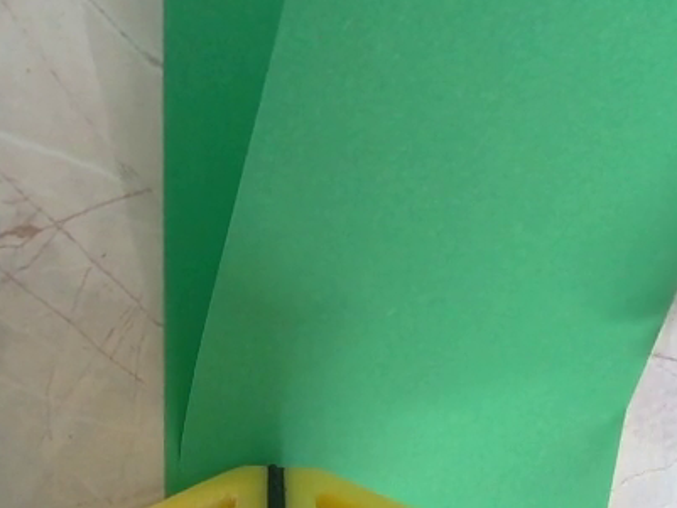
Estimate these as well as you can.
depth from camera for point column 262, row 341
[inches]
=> Approximately 3.4 in.
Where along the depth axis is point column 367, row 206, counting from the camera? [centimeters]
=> Approximately 9.3 cm.
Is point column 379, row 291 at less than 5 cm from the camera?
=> No.
